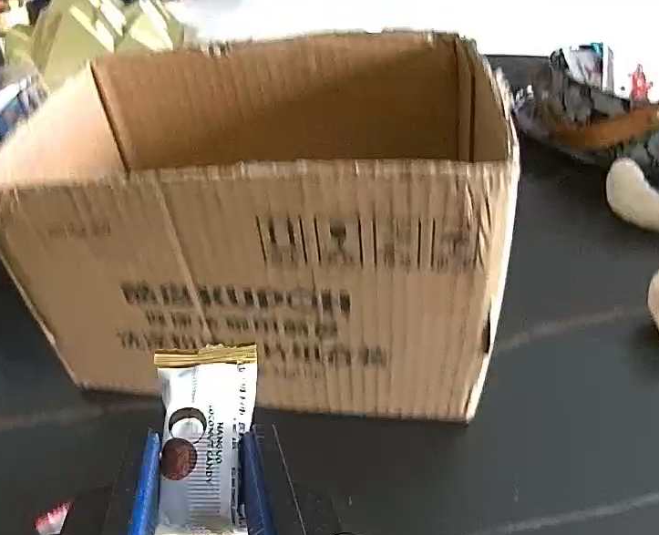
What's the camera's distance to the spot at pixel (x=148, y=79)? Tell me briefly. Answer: The spot at pixel (x=148, y=79) has a depth from the camera of 12.8 in.
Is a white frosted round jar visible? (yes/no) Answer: no
